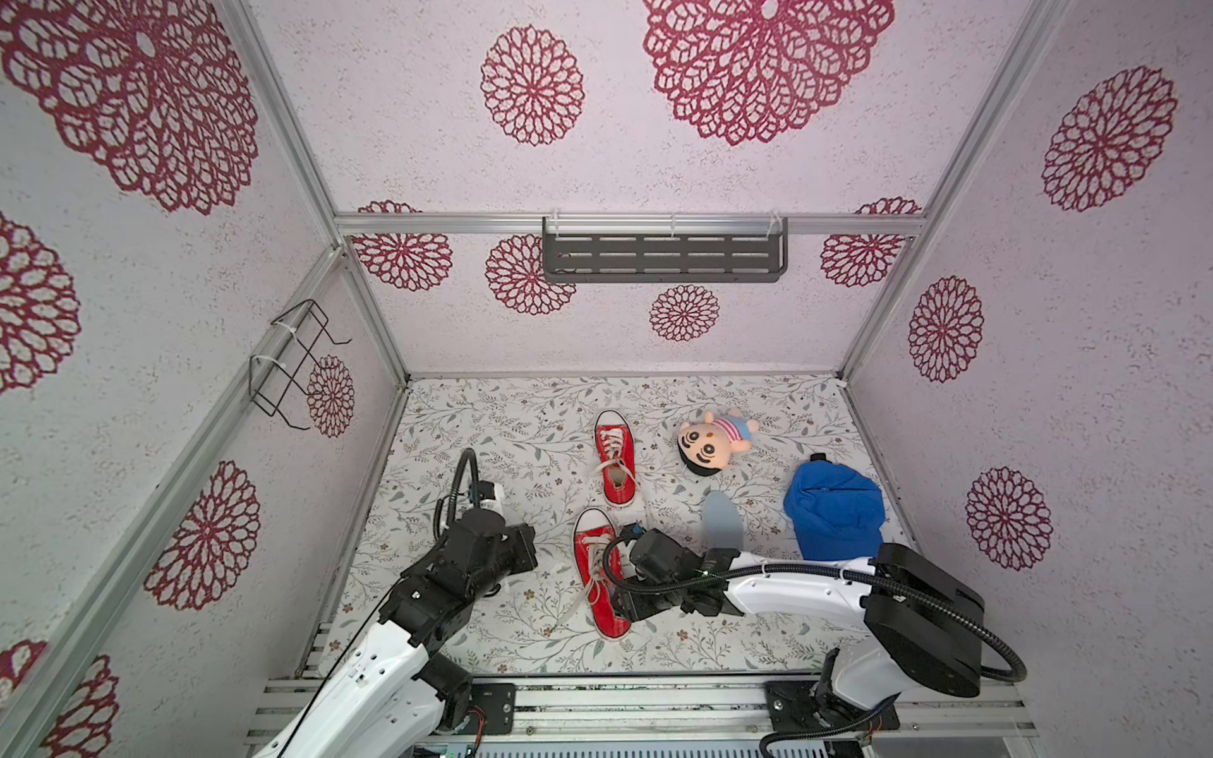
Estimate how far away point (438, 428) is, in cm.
113.0
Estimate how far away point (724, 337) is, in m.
1.209
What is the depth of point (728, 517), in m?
0.981
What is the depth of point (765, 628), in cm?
84.0
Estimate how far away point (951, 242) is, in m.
0.918
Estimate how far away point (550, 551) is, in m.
0.933
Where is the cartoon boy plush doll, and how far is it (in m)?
(706, 446), 0.987 m
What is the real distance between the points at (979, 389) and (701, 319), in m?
0.574
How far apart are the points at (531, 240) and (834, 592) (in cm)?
84.8
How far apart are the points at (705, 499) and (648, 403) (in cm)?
29.7
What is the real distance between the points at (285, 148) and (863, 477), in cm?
128.8
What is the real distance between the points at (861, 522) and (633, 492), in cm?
45.7
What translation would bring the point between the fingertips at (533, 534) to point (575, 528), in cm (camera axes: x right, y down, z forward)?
6.3, 1.9, 12.9
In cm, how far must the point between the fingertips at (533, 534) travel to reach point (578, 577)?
14.9
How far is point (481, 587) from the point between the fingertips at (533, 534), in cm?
19.2
